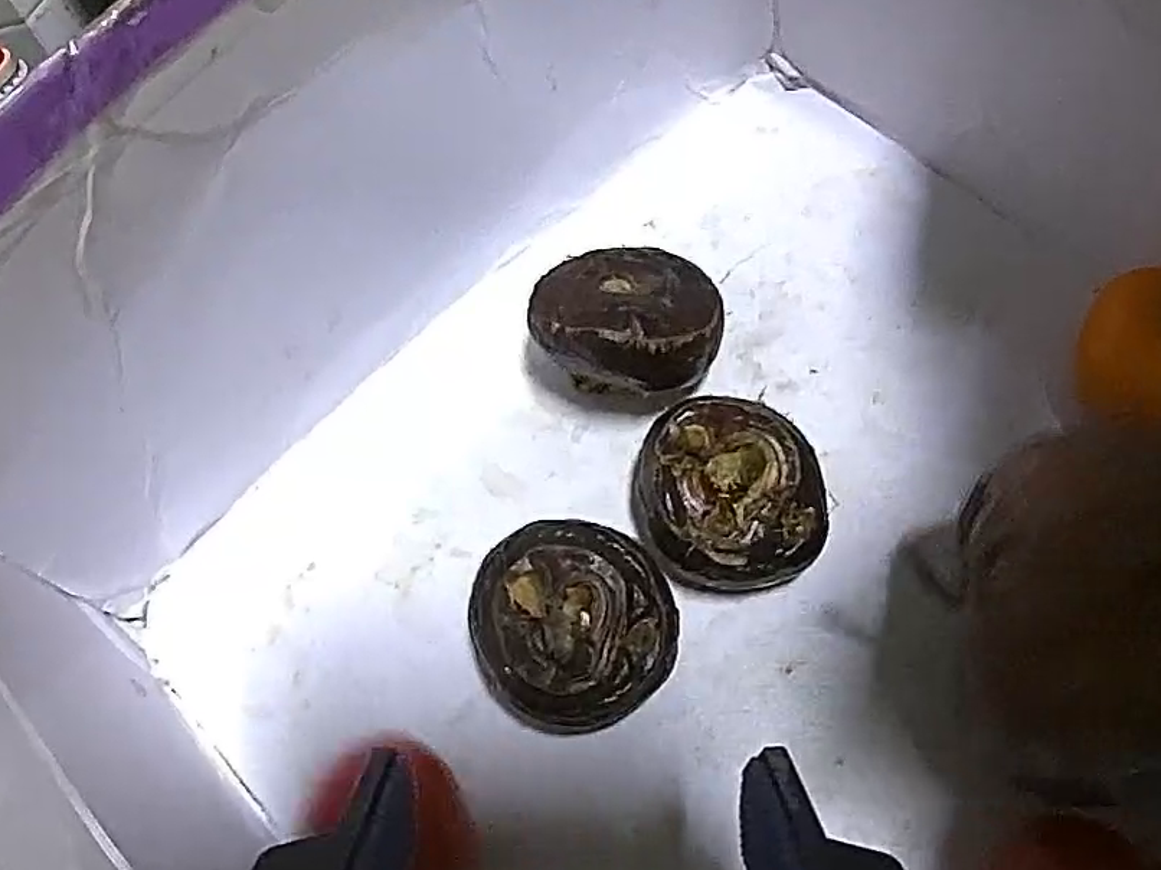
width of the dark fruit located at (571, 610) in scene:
4.0 centimeters
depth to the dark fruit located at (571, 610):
16.3 centimeters
